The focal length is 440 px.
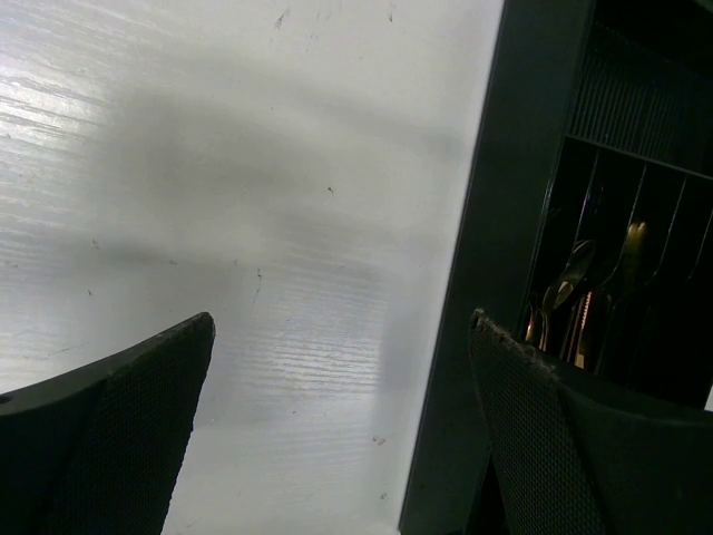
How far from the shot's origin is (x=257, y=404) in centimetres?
20.5

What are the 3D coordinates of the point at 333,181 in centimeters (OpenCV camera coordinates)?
(-1.0, -4.0, 19.5)

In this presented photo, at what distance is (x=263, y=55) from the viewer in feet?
0.555

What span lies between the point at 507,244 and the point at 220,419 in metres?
0.154

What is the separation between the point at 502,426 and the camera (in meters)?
0.110

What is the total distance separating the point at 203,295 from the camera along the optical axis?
0.181 metres

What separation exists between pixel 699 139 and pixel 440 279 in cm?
22.9

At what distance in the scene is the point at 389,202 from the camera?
211 millimetres

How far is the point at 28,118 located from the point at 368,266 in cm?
14.3

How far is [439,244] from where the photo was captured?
0.231 metres

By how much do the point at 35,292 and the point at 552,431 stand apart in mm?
169

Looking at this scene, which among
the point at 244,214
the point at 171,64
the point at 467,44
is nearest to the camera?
the point at 171,64

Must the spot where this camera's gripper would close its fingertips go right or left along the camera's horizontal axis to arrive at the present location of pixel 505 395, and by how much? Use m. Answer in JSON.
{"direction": "right", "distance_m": 0.043}

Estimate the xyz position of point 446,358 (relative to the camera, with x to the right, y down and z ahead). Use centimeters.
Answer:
(4.9, 4.7, 23.7)

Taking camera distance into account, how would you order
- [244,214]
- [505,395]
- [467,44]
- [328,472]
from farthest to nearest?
[328,472] → [467,44] → [244,214] → [505,395]

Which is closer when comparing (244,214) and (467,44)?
(244,214)

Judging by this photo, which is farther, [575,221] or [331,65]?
[575,221]

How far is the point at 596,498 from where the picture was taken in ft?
0.226

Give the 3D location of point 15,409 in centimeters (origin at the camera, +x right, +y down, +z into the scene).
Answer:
(-5.5, 2.2, 7.0)

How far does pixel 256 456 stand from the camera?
0.694 ft

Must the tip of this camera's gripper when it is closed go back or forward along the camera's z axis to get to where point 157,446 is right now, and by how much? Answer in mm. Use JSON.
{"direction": "back", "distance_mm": 42}

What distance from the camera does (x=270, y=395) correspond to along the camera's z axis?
20.7 cm

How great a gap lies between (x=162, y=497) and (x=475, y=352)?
95 millimetres

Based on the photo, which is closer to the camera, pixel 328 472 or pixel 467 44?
pixel 467 44

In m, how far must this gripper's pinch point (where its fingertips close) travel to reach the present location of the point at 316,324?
0.061

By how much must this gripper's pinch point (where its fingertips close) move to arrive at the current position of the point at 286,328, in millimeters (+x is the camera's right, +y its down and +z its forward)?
(-26, 9, 53)
